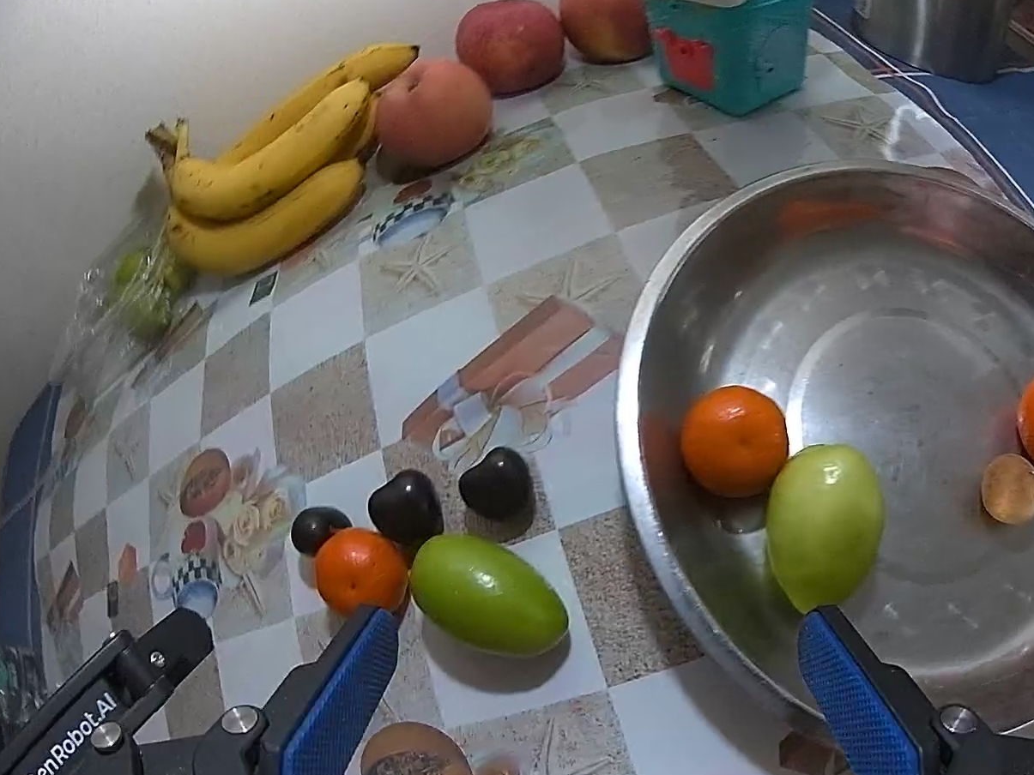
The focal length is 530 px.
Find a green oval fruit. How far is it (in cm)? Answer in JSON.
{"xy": [469, 585], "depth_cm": 15.8}
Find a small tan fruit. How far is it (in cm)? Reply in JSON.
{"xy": [1013, 489], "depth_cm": 13.8}
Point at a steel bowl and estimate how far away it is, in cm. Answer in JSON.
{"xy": [885, 299], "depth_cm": 19.0}
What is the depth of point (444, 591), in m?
0.160
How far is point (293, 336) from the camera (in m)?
0.250
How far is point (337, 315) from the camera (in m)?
0.246
